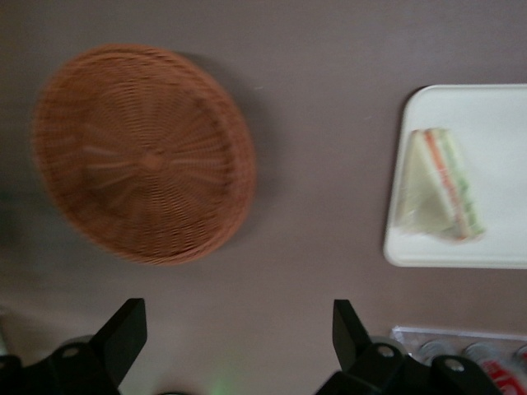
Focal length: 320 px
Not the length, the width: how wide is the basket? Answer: The estimated width of the basket is 29 centimetres.
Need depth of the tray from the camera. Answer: From the lens, the tray is about 49 centimetres away.
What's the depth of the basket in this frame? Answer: By my estimate, the basket is 45 centimetres from the camera.
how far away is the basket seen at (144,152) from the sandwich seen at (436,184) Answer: The estimated distance from the basket to the sandwich is 41 centimetres.
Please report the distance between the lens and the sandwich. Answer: The estimated depth of the sandwich from the camera is 45 centimetres.
